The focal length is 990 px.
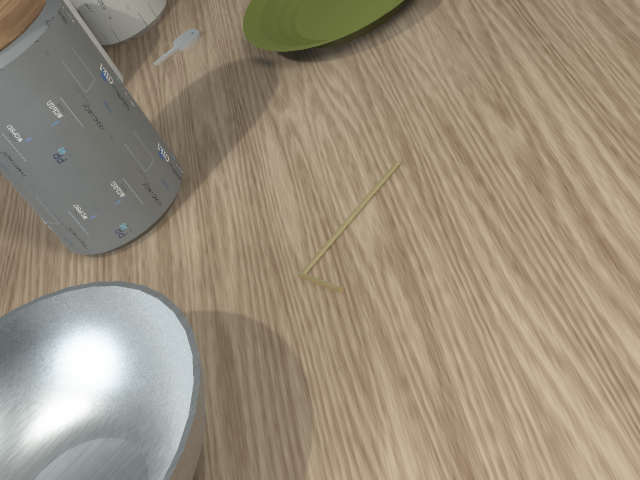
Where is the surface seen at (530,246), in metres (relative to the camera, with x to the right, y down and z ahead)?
(0.093, 0.003, 0.436)

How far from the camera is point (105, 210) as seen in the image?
55.5 cm

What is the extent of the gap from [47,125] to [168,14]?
0.29 metres

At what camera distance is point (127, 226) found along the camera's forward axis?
0.56m

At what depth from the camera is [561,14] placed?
54.7 centimetres

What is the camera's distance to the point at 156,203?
57.0cm

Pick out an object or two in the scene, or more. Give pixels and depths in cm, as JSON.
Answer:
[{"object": "hex key", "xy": [341, 230], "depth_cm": 49.9}]

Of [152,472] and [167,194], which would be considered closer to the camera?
[152,472]

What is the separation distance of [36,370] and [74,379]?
0.066ft

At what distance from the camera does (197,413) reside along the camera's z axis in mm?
381

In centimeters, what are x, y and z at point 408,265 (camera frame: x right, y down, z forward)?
(4.1, 1.2, 46.3)

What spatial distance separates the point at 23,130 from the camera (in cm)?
51.6

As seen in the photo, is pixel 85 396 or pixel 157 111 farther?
pixel 157 111

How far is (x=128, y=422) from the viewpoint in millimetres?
465

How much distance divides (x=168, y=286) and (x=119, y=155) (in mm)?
78

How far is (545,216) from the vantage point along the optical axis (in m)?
0.45

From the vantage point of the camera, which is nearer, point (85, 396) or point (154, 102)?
point (85, 396)

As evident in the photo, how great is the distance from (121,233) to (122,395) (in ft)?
0.41
